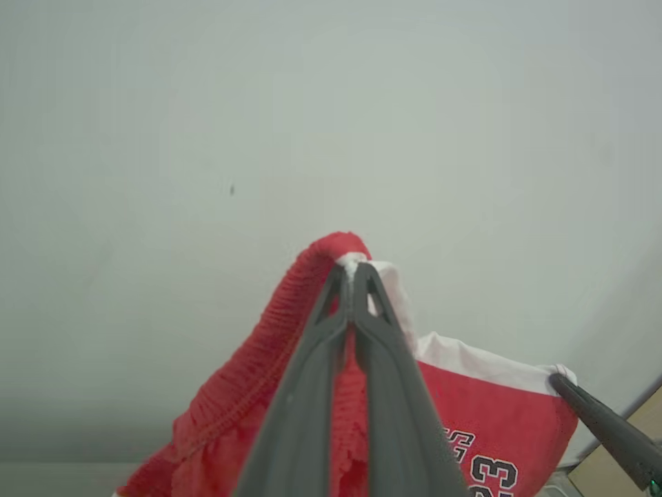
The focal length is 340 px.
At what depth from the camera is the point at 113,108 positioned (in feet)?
0.841

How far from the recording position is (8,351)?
315mm

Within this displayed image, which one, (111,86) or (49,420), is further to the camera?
(49,420)

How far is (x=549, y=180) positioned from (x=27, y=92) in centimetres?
52.6

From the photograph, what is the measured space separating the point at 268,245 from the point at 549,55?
36.3 centimetres

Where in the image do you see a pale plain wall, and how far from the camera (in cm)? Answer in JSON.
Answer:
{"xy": [250, 138], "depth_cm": 29.3}

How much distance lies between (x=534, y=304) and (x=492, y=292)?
3.94 inches

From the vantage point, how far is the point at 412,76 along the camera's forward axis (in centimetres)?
31.0

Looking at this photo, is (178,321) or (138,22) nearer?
(138,22)

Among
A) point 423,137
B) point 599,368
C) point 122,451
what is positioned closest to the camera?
point 423,137

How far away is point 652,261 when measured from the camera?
21.76 inches

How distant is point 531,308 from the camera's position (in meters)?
0.507

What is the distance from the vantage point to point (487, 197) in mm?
392

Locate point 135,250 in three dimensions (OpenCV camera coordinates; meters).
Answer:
(-0.174, 0.001, 0.306)

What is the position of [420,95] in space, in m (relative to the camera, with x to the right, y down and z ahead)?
(0.087, -0.149, 0.319)

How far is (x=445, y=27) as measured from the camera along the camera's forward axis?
0.299 m

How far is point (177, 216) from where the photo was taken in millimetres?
303

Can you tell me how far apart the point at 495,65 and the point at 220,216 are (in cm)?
31.3
